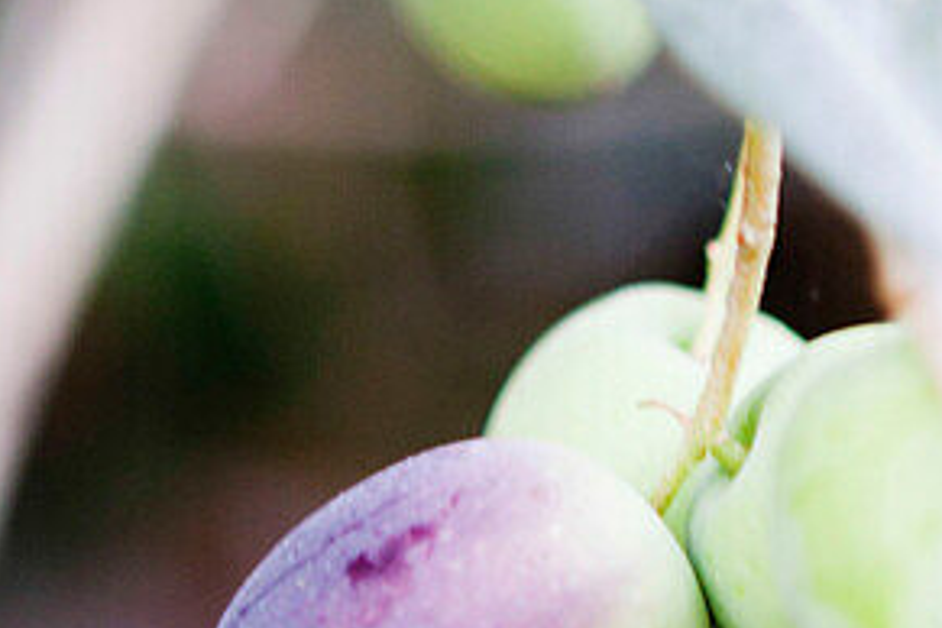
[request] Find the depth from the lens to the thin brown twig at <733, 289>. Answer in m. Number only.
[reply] 0.159
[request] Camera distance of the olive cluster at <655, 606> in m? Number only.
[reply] 0.154
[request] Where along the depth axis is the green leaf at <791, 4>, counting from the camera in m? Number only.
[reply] 0.146
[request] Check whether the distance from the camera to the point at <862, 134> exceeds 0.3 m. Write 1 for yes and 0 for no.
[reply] 0
